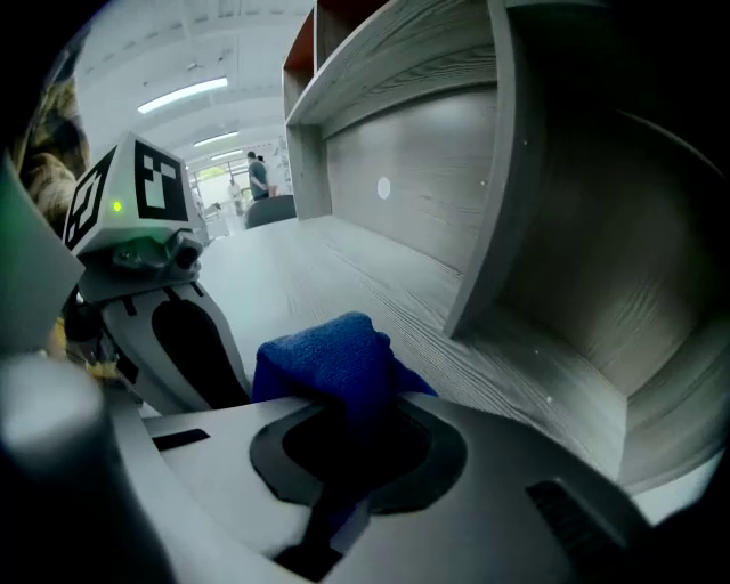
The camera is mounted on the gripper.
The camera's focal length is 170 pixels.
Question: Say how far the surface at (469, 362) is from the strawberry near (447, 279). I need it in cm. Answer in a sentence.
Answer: I can't spot any strawberry.

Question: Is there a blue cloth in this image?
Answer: yes

